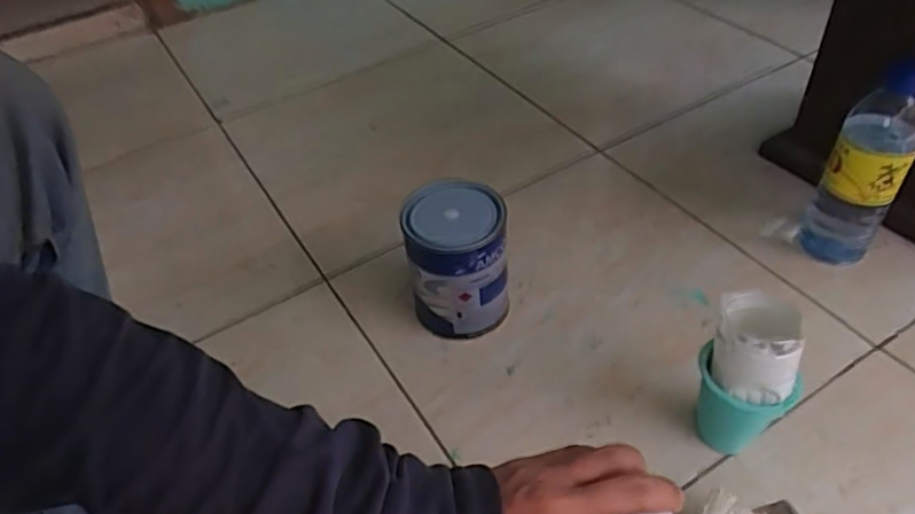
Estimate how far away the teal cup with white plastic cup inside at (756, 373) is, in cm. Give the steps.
Endpoints: (745, 290), (736, 453)
True size ≈ 13.1 cm
Apparent size = √((745 − 736)² + (453 − 290)²) = 163 px
Focal length ≈ 670 px
Depth = focal length × true size / apparent size = 670 × 13.1 / 163 = 53.8 cm
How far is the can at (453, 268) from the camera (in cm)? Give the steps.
Endpoints: (453, 179), (453, 339)
True size ≈ 15.5 cm
Apparent size = 339 − 179 = 160 px
Depth = focal length × true size / apparent size = 670 × 15.5 / 160 = 64.9 cm
